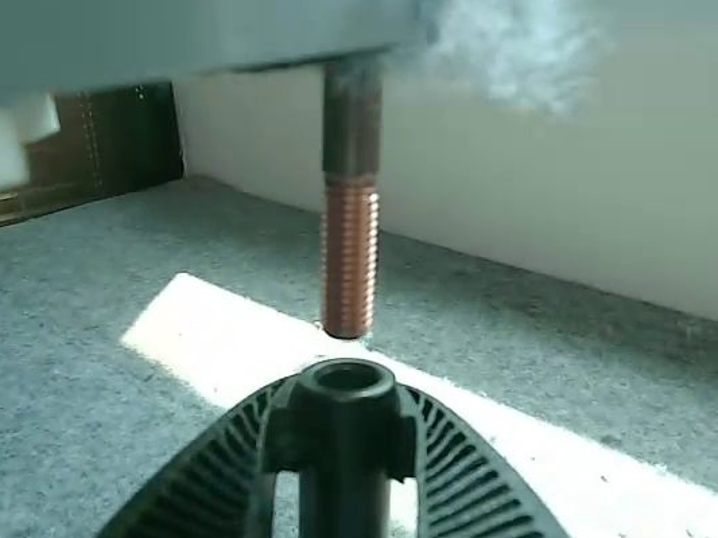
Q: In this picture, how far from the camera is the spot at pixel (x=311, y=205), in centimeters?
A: 67 centimeters, roughly.
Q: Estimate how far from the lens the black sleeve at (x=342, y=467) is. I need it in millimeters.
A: Around 111 millimeters.
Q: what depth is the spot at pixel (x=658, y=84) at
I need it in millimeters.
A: Roughly 409 millimeters from the viewpoint.
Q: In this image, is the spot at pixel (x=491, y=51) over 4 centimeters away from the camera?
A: yes
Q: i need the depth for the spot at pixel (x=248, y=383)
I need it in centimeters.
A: Somewhere near 38 centimeters.
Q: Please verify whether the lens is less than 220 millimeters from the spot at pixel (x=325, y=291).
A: yes
